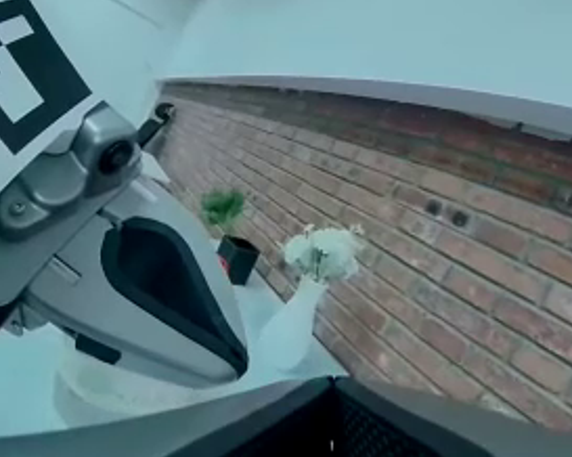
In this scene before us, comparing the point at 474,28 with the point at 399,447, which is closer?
the point at 399,447

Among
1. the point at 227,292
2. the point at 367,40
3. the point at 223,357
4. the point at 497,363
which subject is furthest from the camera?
the point at 367,40

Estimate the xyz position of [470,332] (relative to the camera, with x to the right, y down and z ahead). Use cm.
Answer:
(35.0, 20.4, 53.0)

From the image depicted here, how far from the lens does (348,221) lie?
33.99 inches

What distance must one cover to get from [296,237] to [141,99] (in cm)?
402.3

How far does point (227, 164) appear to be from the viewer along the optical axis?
1.599m

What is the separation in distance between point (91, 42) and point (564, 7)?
4585 millimetres

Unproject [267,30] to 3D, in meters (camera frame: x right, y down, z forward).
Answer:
(-0.114, -0.953, 1.400)

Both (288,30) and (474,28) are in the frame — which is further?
(288,30)

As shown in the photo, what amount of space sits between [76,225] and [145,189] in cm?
4.7

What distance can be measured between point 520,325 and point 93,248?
2.040 feet

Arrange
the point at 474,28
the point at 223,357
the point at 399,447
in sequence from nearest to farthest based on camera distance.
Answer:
the point at 399,447 → the point at 223,357 → the point at 474,28

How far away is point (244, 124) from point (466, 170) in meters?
1.213

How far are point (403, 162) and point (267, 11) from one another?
50.68 inches

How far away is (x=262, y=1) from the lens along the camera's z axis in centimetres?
162.8

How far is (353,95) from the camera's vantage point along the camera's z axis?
3.254 ft

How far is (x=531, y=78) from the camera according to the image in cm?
42.3

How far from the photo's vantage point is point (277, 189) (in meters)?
1.178

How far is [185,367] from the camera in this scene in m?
0.134

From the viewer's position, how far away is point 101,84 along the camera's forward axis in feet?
11.679

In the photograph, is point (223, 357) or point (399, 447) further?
point (223, 357)

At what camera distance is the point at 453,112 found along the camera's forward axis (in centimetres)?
68.0

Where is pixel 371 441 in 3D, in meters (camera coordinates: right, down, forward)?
(0.024, 0.064, 0.082)
